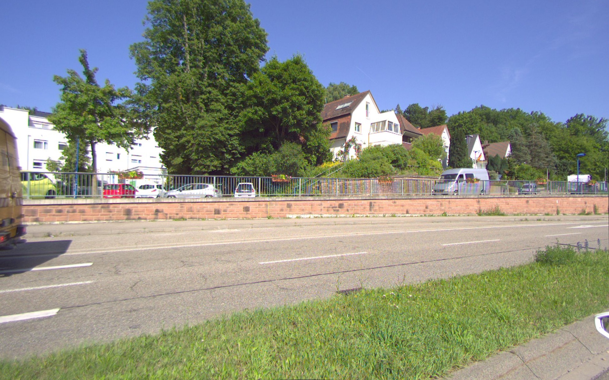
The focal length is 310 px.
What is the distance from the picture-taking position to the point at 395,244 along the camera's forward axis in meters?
8.91

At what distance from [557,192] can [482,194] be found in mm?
8002

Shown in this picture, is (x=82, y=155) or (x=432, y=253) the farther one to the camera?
(x=82, y=155)

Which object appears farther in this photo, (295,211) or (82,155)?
(82,155)

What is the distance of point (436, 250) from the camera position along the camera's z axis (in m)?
8.15

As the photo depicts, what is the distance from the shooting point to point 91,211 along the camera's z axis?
1257cm

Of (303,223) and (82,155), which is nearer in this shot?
(303,223)

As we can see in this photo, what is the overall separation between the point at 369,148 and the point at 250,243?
21364mm

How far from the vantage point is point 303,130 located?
30420mm

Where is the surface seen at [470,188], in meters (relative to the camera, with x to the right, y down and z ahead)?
(11.41, -0.27, 21.78)

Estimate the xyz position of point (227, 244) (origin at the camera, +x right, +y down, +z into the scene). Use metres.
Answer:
(-2.20, 1.38, 8.65)

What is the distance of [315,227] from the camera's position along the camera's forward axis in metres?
12.6

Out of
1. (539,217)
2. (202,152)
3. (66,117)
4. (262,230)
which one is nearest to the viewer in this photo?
(262,230)

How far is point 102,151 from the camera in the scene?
4803cm

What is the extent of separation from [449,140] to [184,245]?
62794 millimetres

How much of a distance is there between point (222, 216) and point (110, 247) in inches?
292

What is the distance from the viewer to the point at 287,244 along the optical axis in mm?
8731

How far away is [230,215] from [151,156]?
4435 centimetres

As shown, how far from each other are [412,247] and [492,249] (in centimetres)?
221

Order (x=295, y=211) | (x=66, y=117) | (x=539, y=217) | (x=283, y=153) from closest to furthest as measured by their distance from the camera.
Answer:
(x=66, y=117)
(x=295, y=211)
(x=539, y=217)
(x=283, y=153)

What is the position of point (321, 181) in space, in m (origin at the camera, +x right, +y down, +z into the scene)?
(1.17, -0.80, 25.11)

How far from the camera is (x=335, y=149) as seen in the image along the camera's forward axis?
36.4m

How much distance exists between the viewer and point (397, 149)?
2784cm
